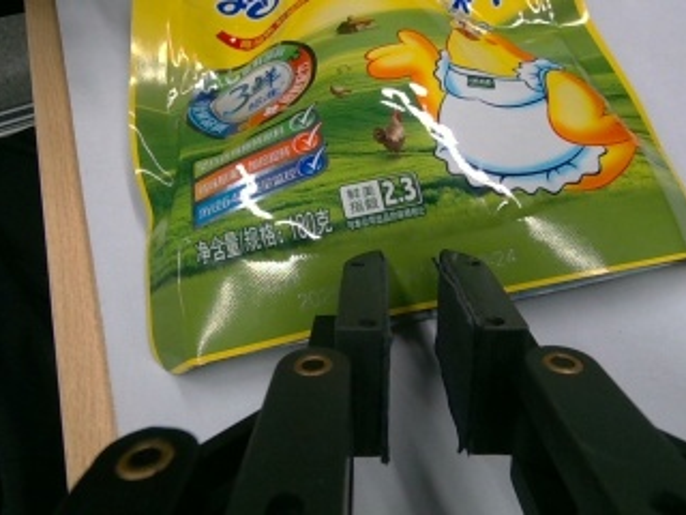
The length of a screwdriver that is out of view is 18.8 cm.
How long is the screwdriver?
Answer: 18.8 cm
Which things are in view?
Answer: A green and yellow packet, a black gripper, a white surface and a strip of light wood are in view.
Do you think the pouch near (391, 183) or the spot at (114, 177) is closer to the camera?
Answer: pouch near (391, 183)
What's the range from the camera to the spot at (256, 155), in cm?
Answer: 12
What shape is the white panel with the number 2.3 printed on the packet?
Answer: Roughly rectangular
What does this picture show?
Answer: A black two-fingered gripper is positioned in front of a green and yellow printed food packet lying on a white surface.
How far is it from the spot at (112, 290) over to the pouch near (391, 183), in cm?
Answer: 8
